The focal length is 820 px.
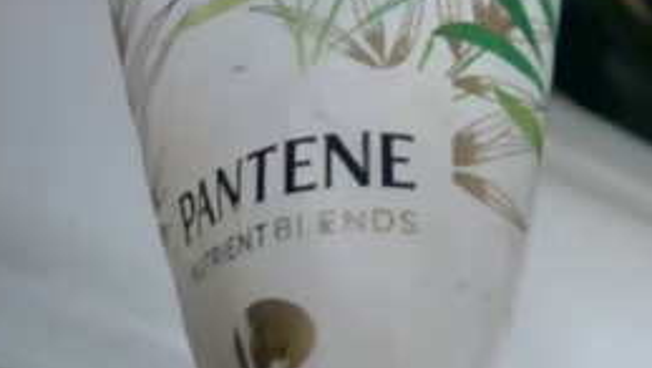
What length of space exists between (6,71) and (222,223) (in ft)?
1.406

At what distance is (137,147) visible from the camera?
517 mm

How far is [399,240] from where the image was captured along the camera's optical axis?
9.3cm

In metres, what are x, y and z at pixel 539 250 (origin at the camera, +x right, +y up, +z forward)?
(0.151, -0.047, 0.569)

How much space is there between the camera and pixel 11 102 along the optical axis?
1.637 ft

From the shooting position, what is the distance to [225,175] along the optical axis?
0.330 feet

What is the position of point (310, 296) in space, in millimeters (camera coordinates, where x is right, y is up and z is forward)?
(-2, -13, 90)

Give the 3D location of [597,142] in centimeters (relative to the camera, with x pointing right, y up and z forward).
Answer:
(17.4, 2.6, 52.0)

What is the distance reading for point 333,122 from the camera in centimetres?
9.9

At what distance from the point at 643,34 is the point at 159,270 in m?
0.407

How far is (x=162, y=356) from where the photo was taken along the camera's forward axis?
2.091ft

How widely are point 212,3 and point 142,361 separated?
0.572 meters

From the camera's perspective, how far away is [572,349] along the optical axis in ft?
2.069

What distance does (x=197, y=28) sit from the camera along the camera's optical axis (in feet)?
0.357

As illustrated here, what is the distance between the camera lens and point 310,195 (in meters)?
0.095

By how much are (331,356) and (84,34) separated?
1.375 feet
